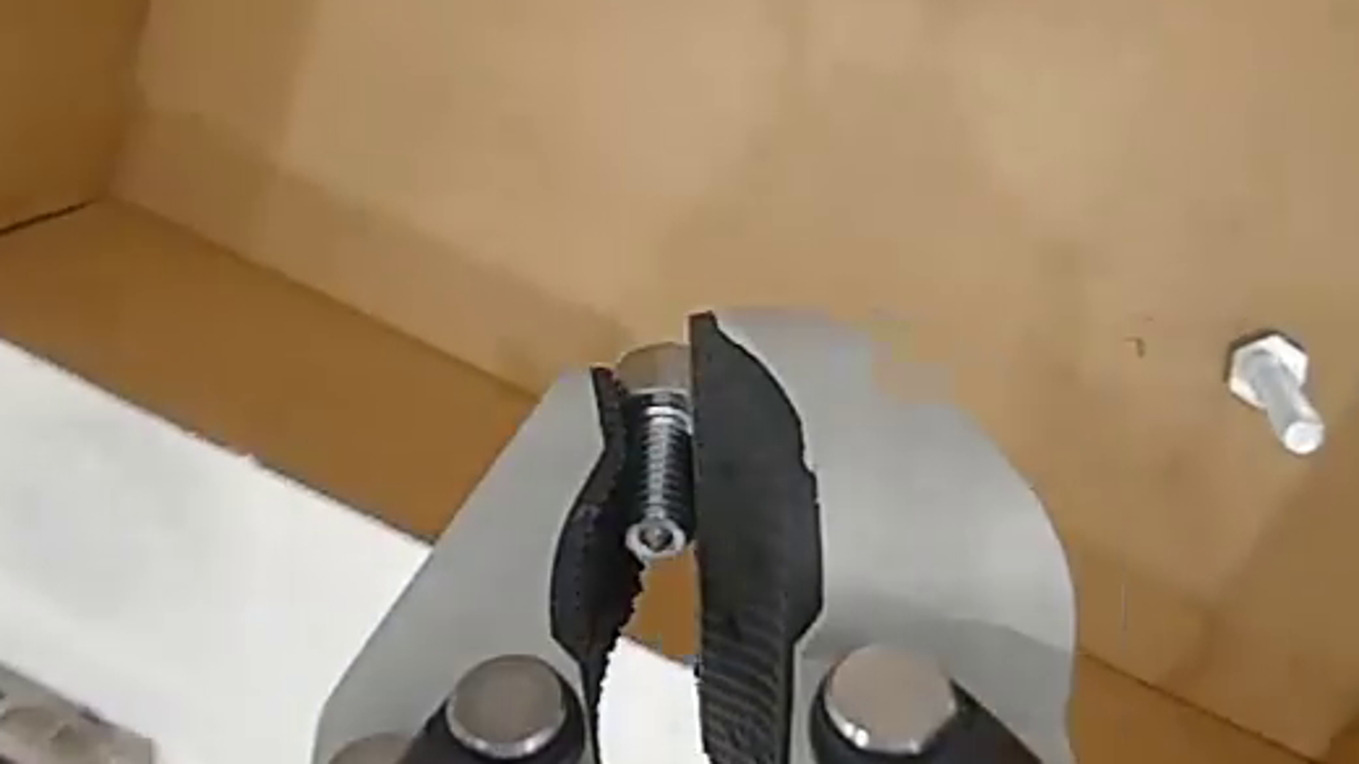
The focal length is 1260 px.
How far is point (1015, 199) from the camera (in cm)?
24.5
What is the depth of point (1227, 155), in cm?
23.3
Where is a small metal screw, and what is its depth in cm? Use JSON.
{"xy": [661, 392], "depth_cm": 12.8}
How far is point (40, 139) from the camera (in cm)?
25.1
